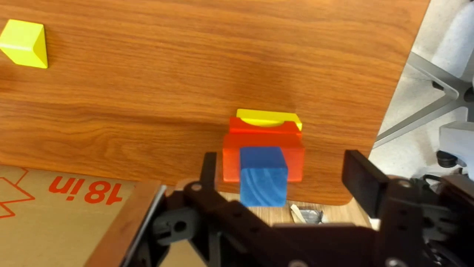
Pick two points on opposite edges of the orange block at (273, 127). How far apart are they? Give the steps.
True span ≈ 6.3 cm
Edges: (229, 124), (299, 129)
Apparent span = √((299 - 229)² + (129 - 124)²) = 70 px
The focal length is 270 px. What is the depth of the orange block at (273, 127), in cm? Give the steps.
Distance from the camera = focal length · true span / apparent span = 270 · 6.3 / 70 = 24.3 cm
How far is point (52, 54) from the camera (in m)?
0.254
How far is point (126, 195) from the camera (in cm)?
31.7
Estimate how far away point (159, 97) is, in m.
0.272
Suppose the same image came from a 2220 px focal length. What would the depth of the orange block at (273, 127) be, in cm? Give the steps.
Distance from the camera = focal length · true span / apparent span = 2220 · 6.3 / 70 = 199.8 cm
